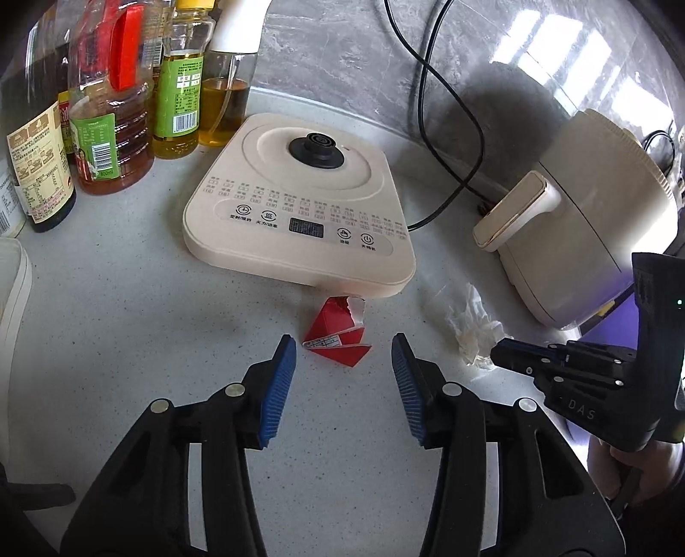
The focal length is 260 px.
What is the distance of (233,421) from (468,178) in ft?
1.03

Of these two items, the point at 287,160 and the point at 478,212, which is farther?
the point at 478,212

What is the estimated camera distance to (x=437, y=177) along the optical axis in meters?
0.35

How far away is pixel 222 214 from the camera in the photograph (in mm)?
155

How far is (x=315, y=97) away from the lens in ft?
0.90

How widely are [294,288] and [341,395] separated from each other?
0.253ft

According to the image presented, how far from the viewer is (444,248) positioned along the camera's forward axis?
274mm

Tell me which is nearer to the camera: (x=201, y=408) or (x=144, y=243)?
(x=201, y=408)

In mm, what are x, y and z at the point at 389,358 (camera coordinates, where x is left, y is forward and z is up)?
(-32, 172, -57)

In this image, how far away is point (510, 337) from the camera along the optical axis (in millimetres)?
230

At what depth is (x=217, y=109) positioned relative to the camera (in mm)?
209

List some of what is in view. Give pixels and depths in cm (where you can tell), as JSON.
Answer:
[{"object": "black power cord", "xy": [478, 137]}, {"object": "cream induction cooker", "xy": [300, 214], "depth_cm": 18.1}, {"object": "red folded wrapper", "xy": [336, 339], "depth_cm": 15.4}, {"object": "white dish", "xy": [13, 296]}]

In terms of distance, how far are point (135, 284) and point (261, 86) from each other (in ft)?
0.89

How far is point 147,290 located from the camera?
0.13 meters

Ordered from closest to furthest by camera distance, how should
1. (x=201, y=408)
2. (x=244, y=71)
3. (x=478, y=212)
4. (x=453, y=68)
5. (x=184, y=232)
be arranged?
(x=201, y=408)
(x=184, y=232)
(x=244, y=71)
(x=453, y=68)
(x=478, y=212)

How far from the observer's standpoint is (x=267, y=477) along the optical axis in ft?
0.34

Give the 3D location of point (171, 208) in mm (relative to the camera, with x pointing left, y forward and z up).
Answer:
(137, 175, 53)

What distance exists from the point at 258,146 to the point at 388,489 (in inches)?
11.28
